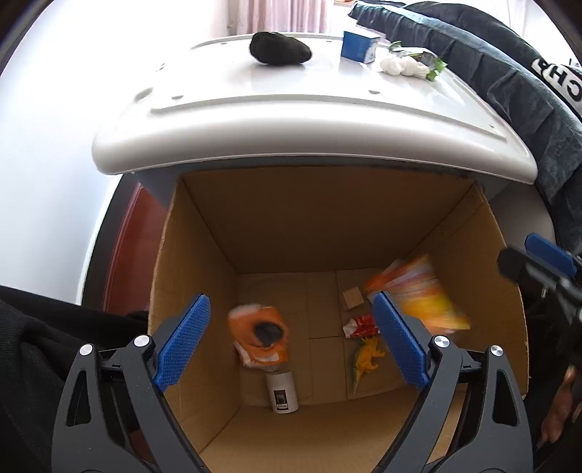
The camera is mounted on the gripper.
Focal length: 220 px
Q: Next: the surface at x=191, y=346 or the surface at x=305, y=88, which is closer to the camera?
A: The surface at x=191, y=346 is nearer.
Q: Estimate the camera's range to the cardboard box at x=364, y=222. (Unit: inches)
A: The depth is 12 in.
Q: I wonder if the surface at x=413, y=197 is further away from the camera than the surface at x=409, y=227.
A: no
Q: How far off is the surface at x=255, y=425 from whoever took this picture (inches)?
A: Around 10 in.
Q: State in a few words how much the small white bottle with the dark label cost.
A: Can't tell from the photo.
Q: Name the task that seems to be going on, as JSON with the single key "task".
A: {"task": "picking items out of or placing items into a cardboard box"}
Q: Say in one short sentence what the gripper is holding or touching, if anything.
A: The gripper is open and doesn't appear to be holding anything.
